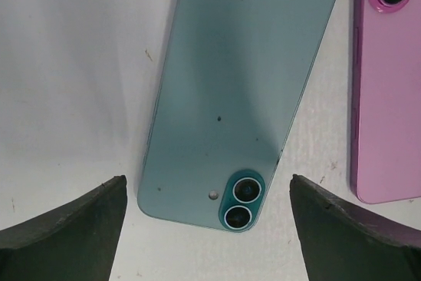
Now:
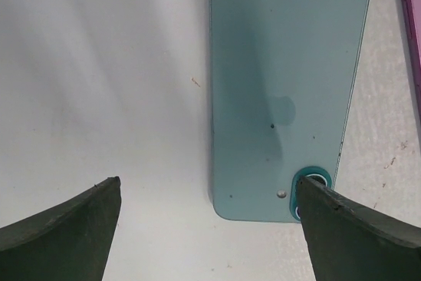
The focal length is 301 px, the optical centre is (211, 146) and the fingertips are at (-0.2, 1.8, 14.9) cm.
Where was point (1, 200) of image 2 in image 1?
out of view
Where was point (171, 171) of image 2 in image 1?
[97, 150]
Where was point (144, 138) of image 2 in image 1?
[75, 106]
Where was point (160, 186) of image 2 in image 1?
[80, 166]
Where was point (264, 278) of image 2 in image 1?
out of view
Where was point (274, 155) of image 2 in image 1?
[214, 151]
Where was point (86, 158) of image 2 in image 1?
out of view
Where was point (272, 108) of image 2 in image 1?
[223, 99]
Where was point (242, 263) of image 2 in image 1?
[154, 272]
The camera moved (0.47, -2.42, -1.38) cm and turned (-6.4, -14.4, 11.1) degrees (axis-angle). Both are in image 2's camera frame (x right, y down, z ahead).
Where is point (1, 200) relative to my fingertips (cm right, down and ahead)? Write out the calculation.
Match in image 1: out of view, so can't triangulate
Depth by eye ≈ 20.8 cm
Right of the camera ≈ -14.7 cm
Down from the camera ≈ 3.8 cm
From the fingertips = (right, down, depth) − fingertips = (-14.7, 3.8, 20.8) − (-0.2, 1.8, 14.9) = (-14.5, 2.0, 5.9) cm
Between the fingers? no
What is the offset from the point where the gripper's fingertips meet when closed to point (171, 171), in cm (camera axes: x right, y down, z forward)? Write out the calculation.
Match in image 1: (97, 150)
Lens distortion: small
Corrected for the turn = (97, 150) rotated by (6.4, 14.4, -11.1) degrees = (177, 131)
Parallax in y = 131 − 171 = -40 px
Pixels from centre = 131 − 146 = -15 px
Depth = (focal length × move down − pixels from centre × move ahead) ÷ parallax = (301 × (-2.42) − (-15) × (-1.38)) ÷ (-40) = (-728.42 − 20.7) ÷ (-40) = -749.12 ÷ (-40) = 18.7 cm
Right of the camera = (x − centre x) × depth ÷ focal length = (171 − 211) × 18.7 ÷ 301 = -2.5 cm
Down from the camera = (y − centre y) × depth ÷ focal length = (171 − 146) × 18.7 ÷ 301 = 1.6 cm
From the fingertips = (right, down, depth) − fingertips = (-2.5, 1.6, 18.7) − (-0.2, 1.8, 14.9) = (-2.3, -0.2, 3.8) cm
Between the fingers? no
